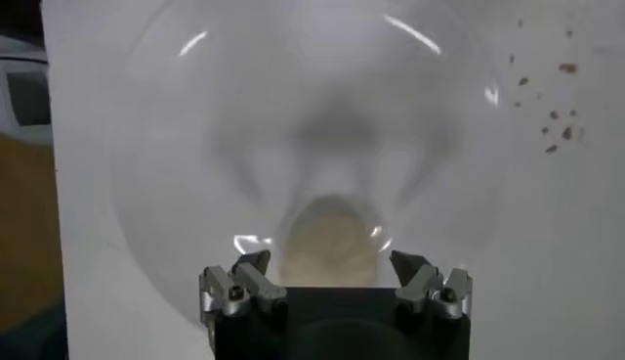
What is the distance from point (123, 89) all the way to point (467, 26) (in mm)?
288

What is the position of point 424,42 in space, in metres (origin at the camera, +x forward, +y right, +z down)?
(0.261, 0.089, -0.114)

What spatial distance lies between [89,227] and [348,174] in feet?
0.750

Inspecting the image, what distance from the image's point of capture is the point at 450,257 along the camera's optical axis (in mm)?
281

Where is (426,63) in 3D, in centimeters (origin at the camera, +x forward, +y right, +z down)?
(26.5, 9.2, -9.8)

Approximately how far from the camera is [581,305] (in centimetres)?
28.9

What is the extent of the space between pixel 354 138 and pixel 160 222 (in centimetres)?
17.6

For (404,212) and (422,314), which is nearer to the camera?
(422,314)

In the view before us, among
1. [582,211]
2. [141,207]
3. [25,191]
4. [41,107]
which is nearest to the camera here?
[141,207]

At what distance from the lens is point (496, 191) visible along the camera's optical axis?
0.912ft

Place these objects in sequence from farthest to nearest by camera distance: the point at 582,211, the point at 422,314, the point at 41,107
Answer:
the point at 41,107, the point at 582,211, the point at 422,314

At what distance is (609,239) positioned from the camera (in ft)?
0.937

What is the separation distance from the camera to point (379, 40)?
0.263 metres

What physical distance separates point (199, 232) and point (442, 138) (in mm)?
222

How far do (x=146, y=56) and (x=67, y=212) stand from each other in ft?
0.497

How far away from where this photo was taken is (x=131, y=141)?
0.840 ft

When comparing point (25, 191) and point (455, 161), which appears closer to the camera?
point (455, 161)

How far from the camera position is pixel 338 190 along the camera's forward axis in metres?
0.275

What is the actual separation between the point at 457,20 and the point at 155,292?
0.348 metres

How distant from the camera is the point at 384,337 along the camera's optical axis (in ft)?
0.425

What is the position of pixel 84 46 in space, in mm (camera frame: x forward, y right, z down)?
(267, -195, -113)

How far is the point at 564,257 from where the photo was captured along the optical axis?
28.6cm
